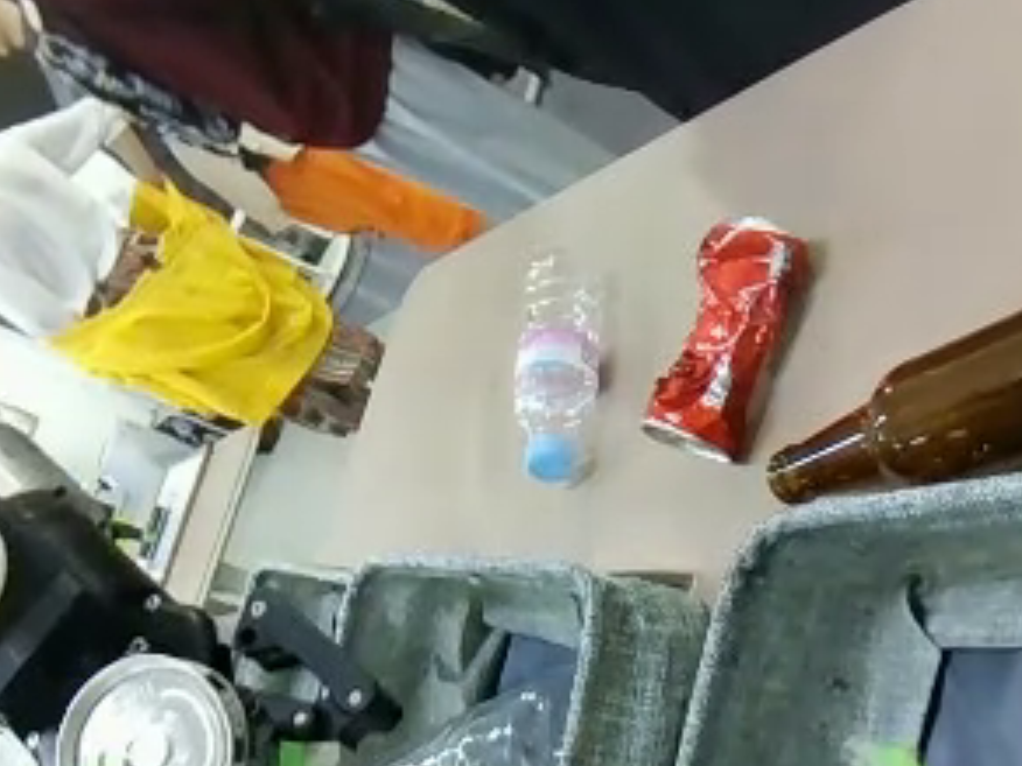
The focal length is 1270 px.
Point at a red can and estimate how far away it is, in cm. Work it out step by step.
Location: (705, 400)
Edges: (690, 448), (767, 222)
Span in the image = sqrt((767 - 690)^2 + (448 - 222)^2) = 239 px
Actual span: about 12.6 cm
Depth = focal length * actual span / span in the image = 1270 * 12.6 / 239 = 67.0 cm
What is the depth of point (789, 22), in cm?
76.6
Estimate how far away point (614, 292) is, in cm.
87.0
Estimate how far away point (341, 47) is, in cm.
218.8
